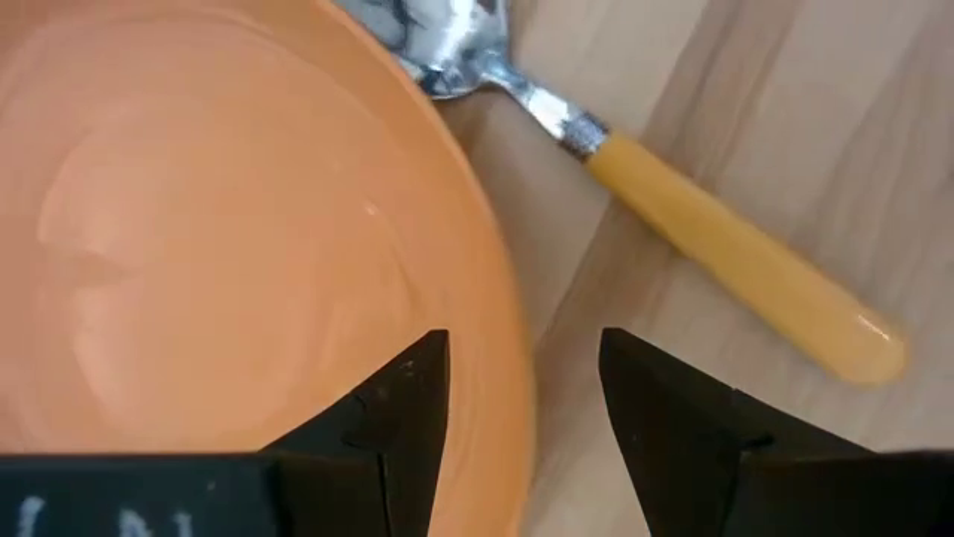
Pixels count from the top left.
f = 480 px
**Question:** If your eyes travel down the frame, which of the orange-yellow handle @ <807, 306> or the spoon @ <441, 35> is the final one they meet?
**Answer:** the orange-yellow handle

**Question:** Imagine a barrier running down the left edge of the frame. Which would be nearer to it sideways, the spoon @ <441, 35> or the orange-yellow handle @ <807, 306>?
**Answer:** the spoon

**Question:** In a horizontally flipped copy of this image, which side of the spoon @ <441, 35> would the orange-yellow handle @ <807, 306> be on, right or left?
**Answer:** left

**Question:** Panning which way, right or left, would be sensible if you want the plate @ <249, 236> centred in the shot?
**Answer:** left

